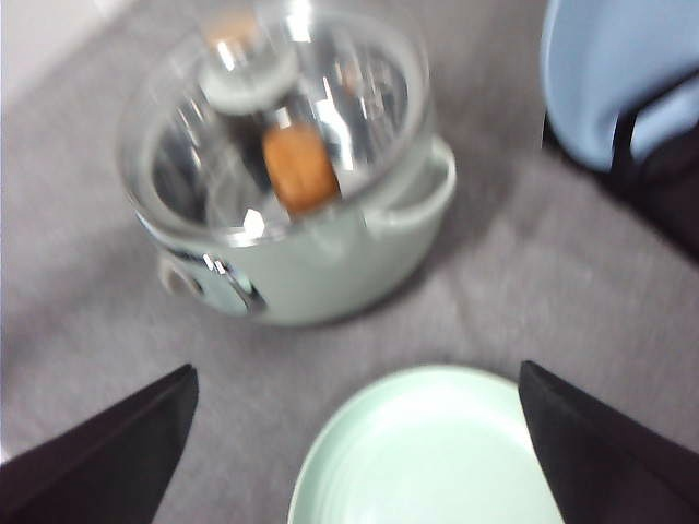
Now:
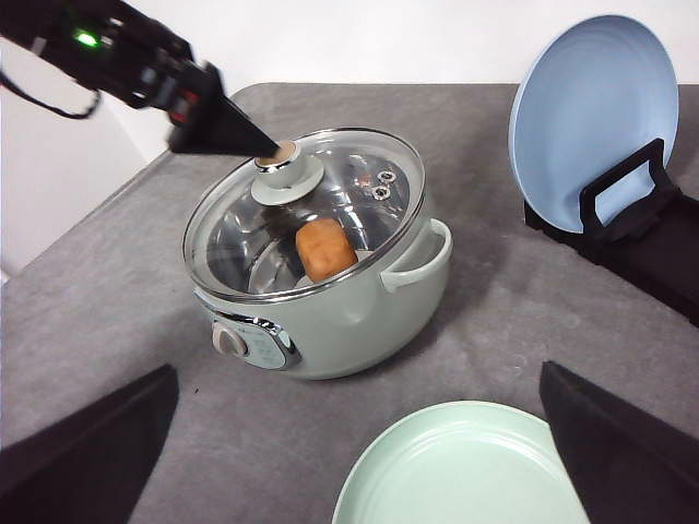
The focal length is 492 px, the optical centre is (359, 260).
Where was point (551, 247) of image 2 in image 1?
[569, 180]
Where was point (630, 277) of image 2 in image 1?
[658, 228]
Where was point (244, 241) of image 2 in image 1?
[195, 151]
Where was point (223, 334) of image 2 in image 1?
[173, 274]
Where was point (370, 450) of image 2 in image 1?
[341, 416]
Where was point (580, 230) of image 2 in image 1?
[607, 167]
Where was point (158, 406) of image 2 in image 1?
on the gripper
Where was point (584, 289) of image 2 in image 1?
[602, 238]
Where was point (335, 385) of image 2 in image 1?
[306, 330]
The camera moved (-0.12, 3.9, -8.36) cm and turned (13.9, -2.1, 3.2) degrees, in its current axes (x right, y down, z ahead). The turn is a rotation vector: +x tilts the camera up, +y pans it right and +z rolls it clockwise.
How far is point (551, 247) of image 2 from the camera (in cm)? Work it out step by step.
Same point in image 1: (569, 180)
Lens distortion: small
With the camera's turn undone = (569, 180) rotated by (-13.9, 2.1, -3.2) degrees = (586, 288)
Shift in y = 288 - 247 = 41 px
Pixels from centre = 288 - 260 = 28 px
Depth = (focal length * move down - pixels from centre * move ahead) / shift = (492 * 3.9 - 28 * (-8.36)) / 41 = (1918.8 - (-234.08)) / 41 = 2152.88 / 41 = 52.5 cm
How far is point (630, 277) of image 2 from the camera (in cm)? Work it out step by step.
Same point in image 1: (658, 228)
Lens distortion: small
With the camera's turn undone = (658, 228) rotated by (-13.9, 2.1, -3.2) degrees = (687, 331)
Shift in x = 687 - 630 = 57 px
Pixels from centre = 687 - 359 = 328 px
Depth = (focal length * move right - pixels from centre * move ahead) / shift = (492 * (-0.12) - 328 * (-8.36)) / 57 = (-59.04 - (-2742.08)) / 57 = 2683.04 / 57 = 47.1 cm
